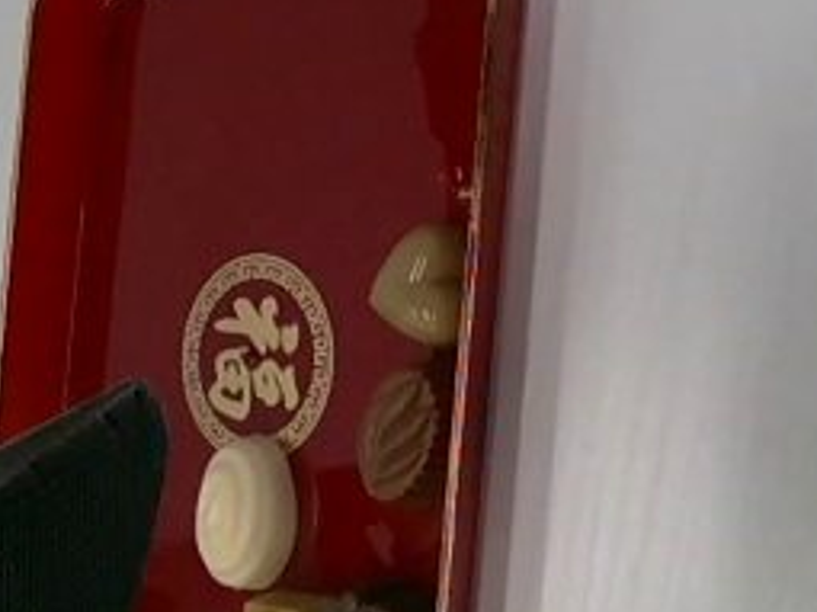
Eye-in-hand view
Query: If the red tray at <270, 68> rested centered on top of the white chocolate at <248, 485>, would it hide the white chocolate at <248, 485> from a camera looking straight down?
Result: yes
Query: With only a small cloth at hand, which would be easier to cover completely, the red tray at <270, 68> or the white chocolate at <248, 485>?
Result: the white chocolate
